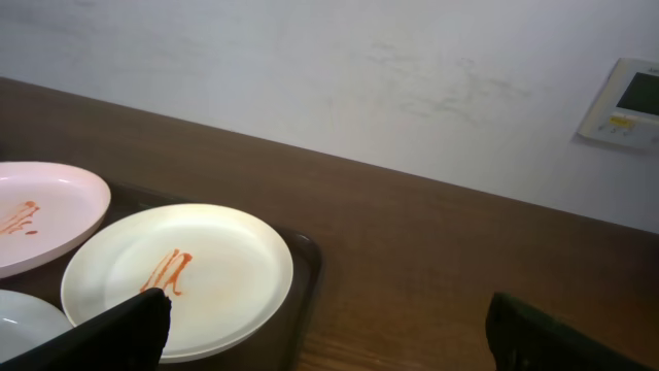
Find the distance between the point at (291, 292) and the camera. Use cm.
Somewhere near 32.4 centimeters.
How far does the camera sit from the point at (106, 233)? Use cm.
Approximately 31.9 centimeters.
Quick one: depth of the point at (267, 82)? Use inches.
The camera is 23.6 inches from the point at (267, 82).
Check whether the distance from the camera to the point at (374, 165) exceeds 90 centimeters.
No.
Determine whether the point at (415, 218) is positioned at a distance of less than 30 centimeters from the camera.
No.
